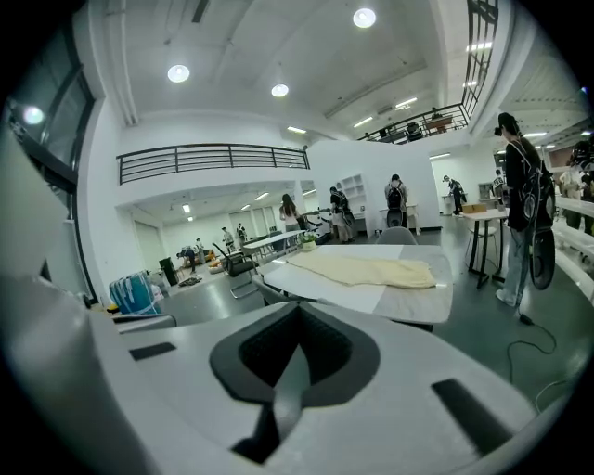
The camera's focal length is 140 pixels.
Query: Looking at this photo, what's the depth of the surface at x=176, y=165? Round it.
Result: 2.8 m
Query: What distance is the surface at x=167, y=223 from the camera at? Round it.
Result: 5.6 m
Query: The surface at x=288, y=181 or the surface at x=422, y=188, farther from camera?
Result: The surface at x=288, y=181
